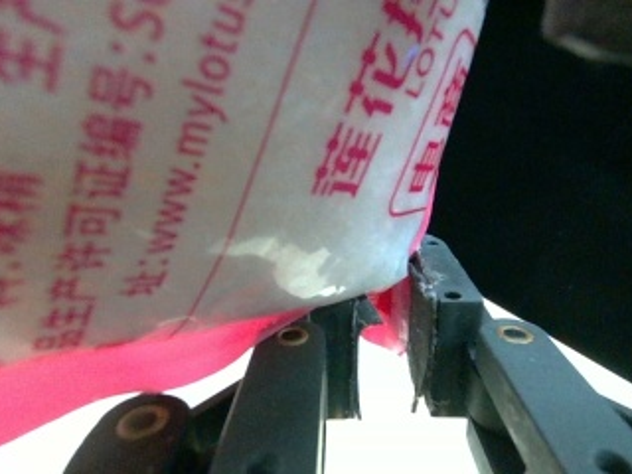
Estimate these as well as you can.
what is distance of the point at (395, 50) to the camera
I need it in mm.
54mm from the camera.
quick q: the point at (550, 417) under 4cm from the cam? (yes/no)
no
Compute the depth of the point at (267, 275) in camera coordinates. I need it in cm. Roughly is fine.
The point at (267, 275) sits about 7cm away.
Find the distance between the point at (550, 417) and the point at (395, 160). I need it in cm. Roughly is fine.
It comes to 4cm.
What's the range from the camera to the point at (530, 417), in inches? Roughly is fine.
The camera is 2in from the point at (530, 417).
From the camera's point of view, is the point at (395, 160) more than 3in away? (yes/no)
no
